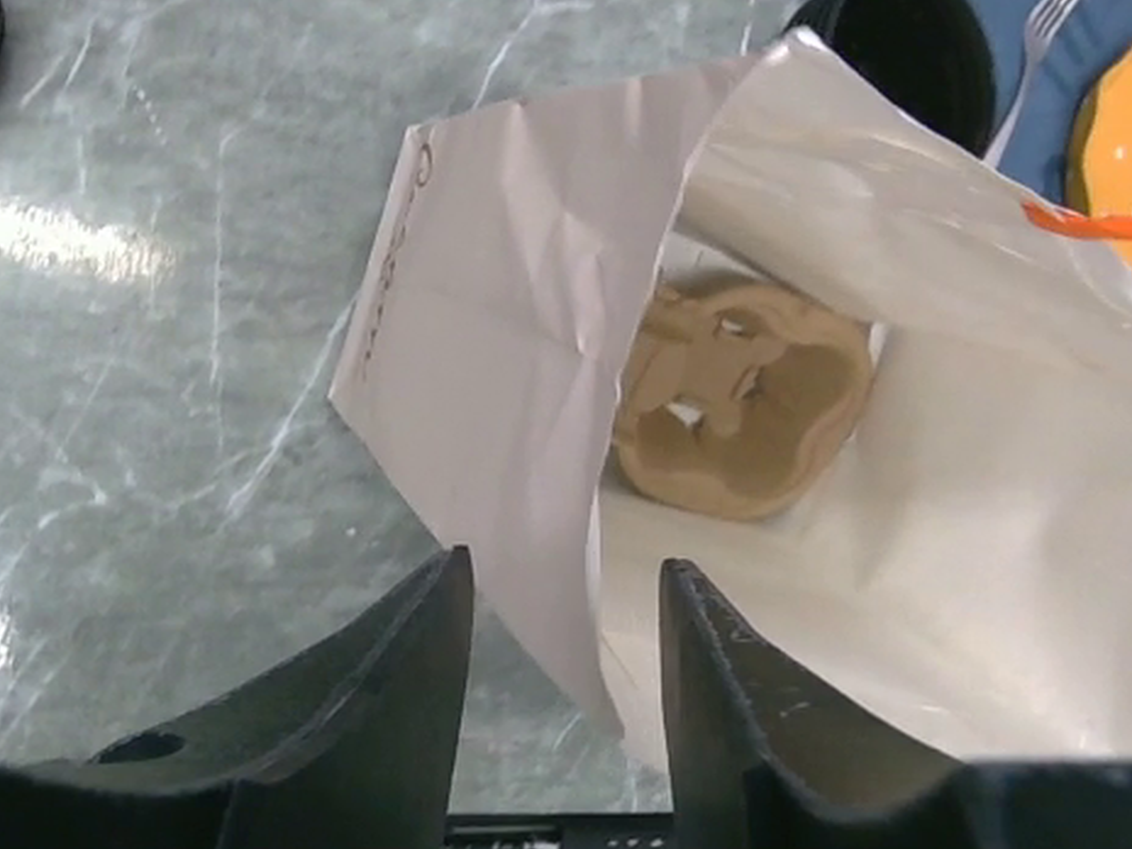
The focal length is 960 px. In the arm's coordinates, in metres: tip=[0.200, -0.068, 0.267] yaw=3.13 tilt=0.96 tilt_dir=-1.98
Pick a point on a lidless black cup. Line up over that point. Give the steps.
Lidless black cup: at (901, 23)
Going straight down, the gripper lands at: (267, 489)
Gap right in the image ≈ 0.224 m
Gap up in the image ≈ 0.192 m
Image right, in the arm's axes = (cos(yaw), sin(yaw)) = (cos(3.13), sin(3.13)) = (-1.000, 0.012)
Image up, in the arm's axes = (-sin(yaw), cos(yaw)) = (-0.012, -1.000)
Move = gap right × image right + gap up × image up = 0.224 × (-1.000, 0.012) + 0.192 × (-0.012, -1.000) = (-0.226, -0.189) m
Target = tip + move = (0.200, -0.068) + (-0.226, -0.189) = (-0.026, -0.257) m
Distance to move = √((-0.226)² + (-0.189)²) = 0.295 m
Lined up before moving (within 0.02 m)? 0.295 ≥ 0.02, so no
